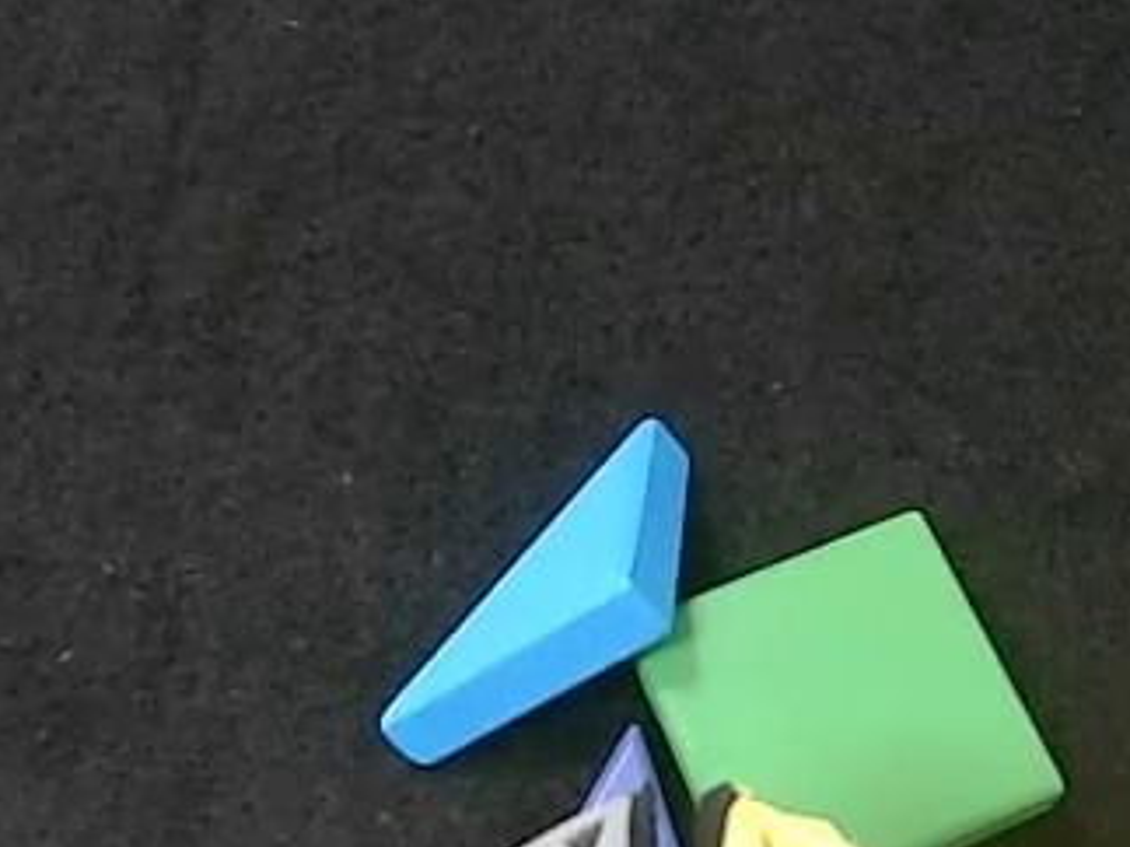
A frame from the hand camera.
- Along the viewing direction, how far away is the green square?
- The range from the camera to the green square is 0.168 meters.
- What does the blue triangle near x=582, y=603 measure lengthwise?
- Physically, the blue triangle near x=582, y=603 is about 0.038 meters in length.
